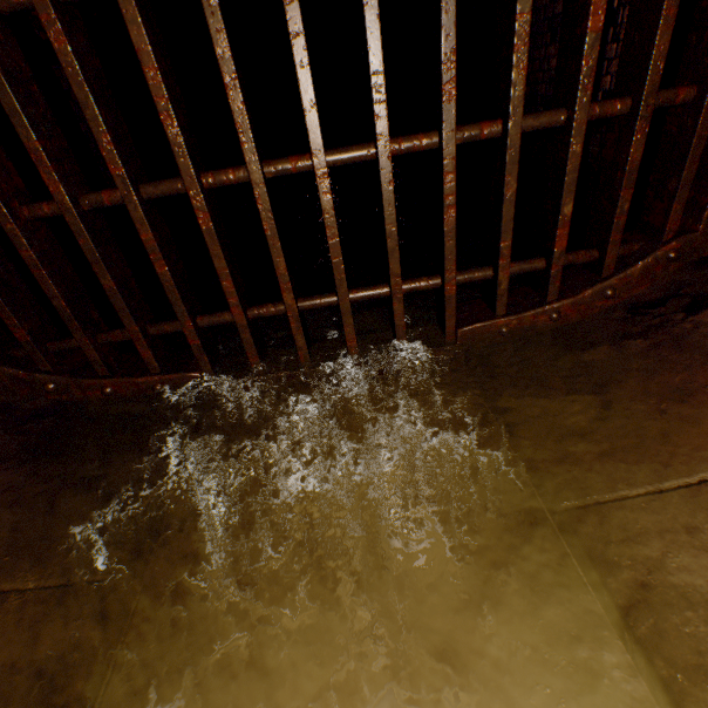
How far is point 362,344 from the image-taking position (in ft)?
8.05

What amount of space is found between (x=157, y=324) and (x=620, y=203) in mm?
2609

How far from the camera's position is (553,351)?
83.2 inches

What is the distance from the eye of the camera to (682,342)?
182 cm

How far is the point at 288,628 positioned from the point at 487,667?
0.65m

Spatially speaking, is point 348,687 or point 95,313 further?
point 95,313

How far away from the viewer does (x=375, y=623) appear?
127 centimetres

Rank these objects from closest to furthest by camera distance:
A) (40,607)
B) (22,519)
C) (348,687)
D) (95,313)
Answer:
(348,687) < (40,607) < (22,519) < (95,313)

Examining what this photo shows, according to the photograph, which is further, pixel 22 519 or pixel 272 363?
pixel 272 363

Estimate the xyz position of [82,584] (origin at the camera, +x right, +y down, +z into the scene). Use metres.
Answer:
(-1.02, 0.86, 1.39)

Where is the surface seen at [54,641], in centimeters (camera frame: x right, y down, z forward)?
(-100, 96, 124)

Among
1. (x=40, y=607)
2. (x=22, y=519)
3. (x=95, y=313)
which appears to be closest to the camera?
(x=40, y=607)

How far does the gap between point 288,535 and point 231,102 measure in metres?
1.84

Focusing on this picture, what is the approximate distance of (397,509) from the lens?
5.28ft

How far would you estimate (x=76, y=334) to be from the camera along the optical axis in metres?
2.10

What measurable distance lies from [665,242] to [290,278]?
6.74ft

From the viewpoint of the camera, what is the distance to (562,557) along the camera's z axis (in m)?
1.36

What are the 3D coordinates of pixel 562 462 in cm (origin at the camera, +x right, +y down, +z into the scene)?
(85, 44, 154)

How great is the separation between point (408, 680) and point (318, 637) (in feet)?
1.03

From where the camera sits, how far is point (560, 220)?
1.97m

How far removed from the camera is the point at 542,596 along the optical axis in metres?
1.27

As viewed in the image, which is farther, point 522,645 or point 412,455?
point 412,455

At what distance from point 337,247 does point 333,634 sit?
5.42 feet
